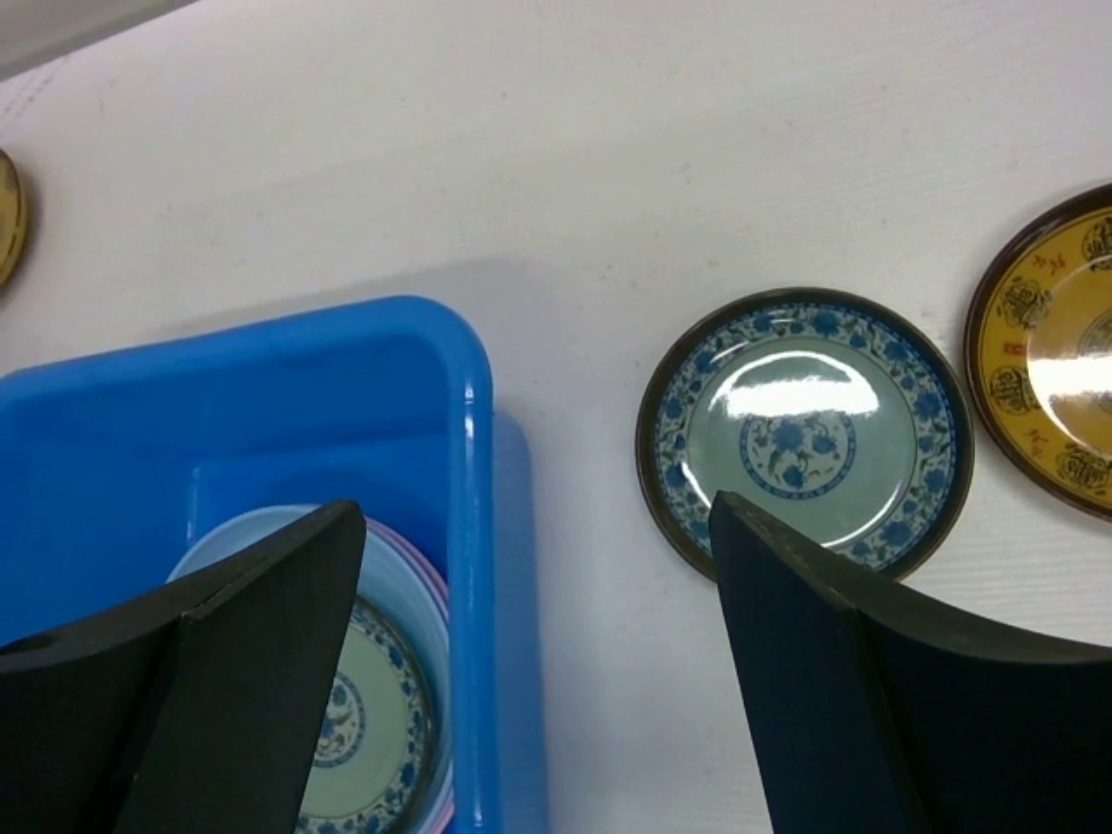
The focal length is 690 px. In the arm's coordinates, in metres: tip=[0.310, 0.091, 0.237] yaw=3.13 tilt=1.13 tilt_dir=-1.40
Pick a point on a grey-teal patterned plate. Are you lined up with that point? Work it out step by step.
Grey-teal patterned plate: at (801, 400)
Spot straight below the gripper: (693, 545)
Gap right in the image ≈ 0.054 m
Gap up in the image ≈ 0.069 m
Image right, in the arm's axes = (cos(yaw), sin(yaw)) = (cos(3.13), sin(3.13)) = (-1.000, 0.012)
Image up, in the arm's axes = (-sin(yaw), cos(yaw)) = (-0.012, -1.000)
Move = gap right × image right + gap up × image up = 0.054 × (-1.000, 0.012) + 0.069 × (-0.012, -1.000) = (-0.055, -0.068) m
New position = tip + move = (0.310, 0.091) + (-0.055, -0.068) = (0.255, 0.023) m
Length of the move = √((-0.055)² + (-0.068)²) = 0.087 m
Lined up (within 0.02 m)? 0.087 ≥ 0.02, so no
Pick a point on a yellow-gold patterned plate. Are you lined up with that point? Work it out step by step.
Yellow-gold patterned plate: at (1039, 313)
Spot straight below the gripper: (693, 545)
Gap right in the image ≈ 0.158 m
Gap up in the image ≈ 0.098 m
Image right, in the arm's axes = (cos(yaw), sin(yaw)) = (cos(3.13), sin(3.13)) = (-1.000, 0.012)
Image up, in the arm's axes = (-sin(yaw), cos(yaw)) = (-0.012, -1.000)
Move = gap right × image right + gap up × image up = 0.158 × (-1.000, 0.012) + 0.098 × (-0.012, -1.000) = (-0.159, -0.096) m
New position = tip + move = (0.310, 0.091) + (-0.159, -0.096) = (0.151, -0.005) m
Length of the move = √((-0.159)² + (-0.096)²) = 0.186 m
Lined up (within 0.02 m)? 0.186 ≥ 0.02, so no
